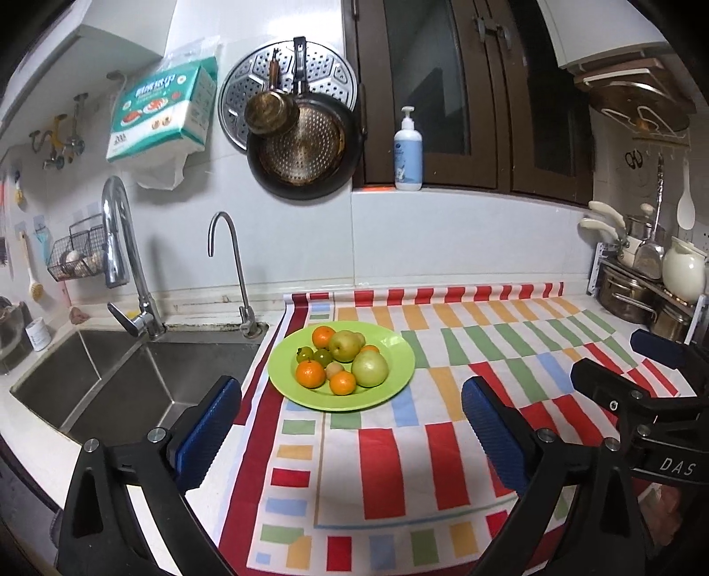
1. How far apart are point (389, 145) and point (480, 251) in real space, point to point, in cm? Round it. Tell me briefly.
Estimated: 32 cm.
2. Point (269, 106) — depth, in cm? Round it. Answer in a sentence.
That's 36 cm.
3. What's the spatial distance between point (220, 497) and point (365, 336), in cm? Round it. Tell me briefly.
~34 cm
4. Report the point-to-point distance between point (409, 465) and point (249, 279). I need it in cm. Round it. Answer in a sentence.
It comes to 51 cm.
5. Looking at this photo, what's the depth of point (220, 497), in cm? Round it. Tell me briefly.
Estimated at 21 cm.
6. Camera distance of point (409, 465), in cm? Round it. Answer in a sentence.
I'd say 25 cm.
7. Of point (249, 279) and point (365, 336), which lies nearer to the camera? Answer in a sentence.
The closer one is point (365, 336).
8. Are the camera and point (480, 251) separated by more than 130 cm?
No
